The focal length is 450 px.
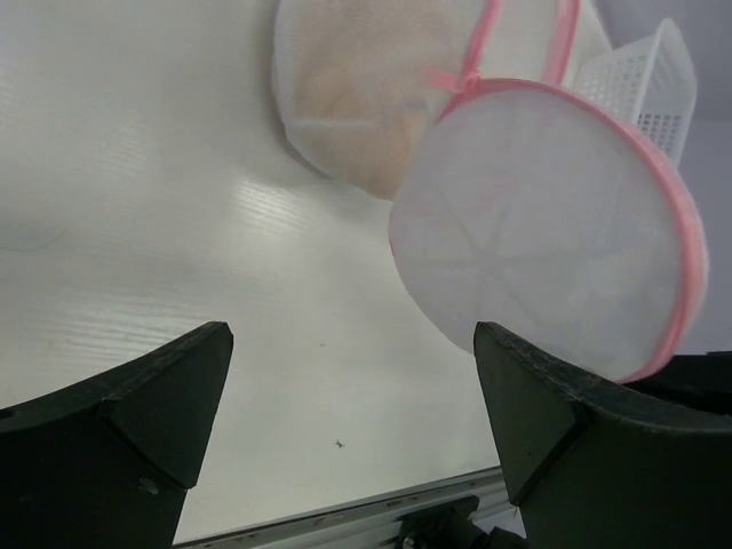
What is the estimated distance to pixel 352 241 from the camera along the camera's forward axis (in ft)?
1.31

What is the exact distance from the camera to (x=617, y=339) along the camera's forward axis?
0.18m

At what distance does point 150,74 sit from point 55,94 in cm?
5.0

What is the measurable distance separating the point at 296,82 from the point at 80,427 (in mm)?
292

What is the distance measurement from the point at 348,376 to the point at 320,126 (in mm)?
237

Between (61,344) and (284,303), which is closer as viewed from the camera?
(61,344)

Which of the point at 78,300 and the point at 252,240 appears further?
the point at 252,240

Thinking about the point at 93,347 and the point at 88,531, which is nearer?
the point at 88,531

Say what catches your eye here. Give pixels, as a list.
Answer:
- bag (538,217)
- mesh (366,80)

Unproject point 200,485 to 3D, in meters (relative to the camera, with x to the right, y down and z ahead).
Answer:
(-0.132, 0.160, 0.346)

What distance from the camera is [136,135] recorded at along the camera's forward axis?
0.26 metres

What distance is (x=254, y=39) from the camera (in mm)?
292

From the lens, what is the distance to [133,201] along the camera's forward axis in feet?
0.87

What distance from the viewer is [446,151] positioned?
227 mm

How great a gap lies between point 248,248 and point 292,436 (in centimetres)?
18.2

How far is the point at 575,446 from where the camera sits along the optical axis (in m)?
0.08

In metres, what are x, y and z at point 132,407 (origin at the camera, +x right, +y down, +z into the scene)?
(-0.048, 0.026, 0.089)

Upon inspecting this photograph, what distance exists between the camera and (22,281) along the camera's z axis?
0.23 m
